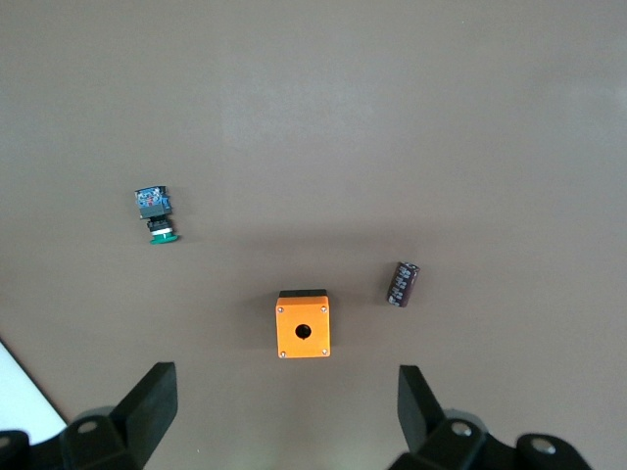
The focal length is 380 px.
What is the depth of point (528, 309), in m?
0.584
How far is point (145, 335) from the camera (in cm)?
58.6
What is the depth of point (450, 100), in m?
0.521
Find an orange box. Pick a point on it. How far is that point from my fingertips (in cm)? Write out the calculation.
Where the fingertips would meet: at (291, 374), depth ≈ 16.4 cm
Orange box: at (304, 325), depth ≈ 53.1 cm
Ahead = object depth - fingertip depth = 53.1 - 16.4 = 36.7 cm
Right of the fingertips ≈ -0.6 cm
Down from the fingertips ≈ 6.5 cm
Total distance = √(ahead² + right² + down²) = √(36.7² + (-0.6)² + 6.5²) = 37.3 cm
